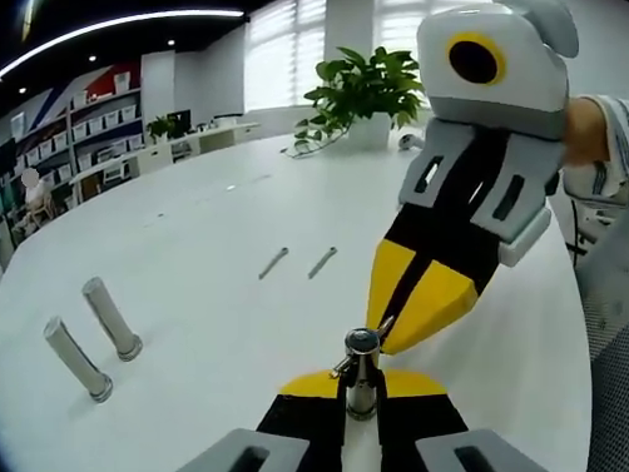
Input: Estimate how far from the lens the potted plant at 363,85 is. [inches] No need to be exact.
Output: About 28 inches.
Input: please estimate depth for the short metal pin at 363,368
[inches] No need to be exact.
Output: It's roughly 4 inches from the lens.
Input: how far apart the potted plant at 363,85 and the short metal pin at 363,368
[inches] No need to be exact.
Output: Straight line: 32 inches.
Input: From this vantage point, how far off is the spot at pixel 529,396? [inches] No need to be exact.
Output: The spot at pixel 529,396 sits about 4 inches away.
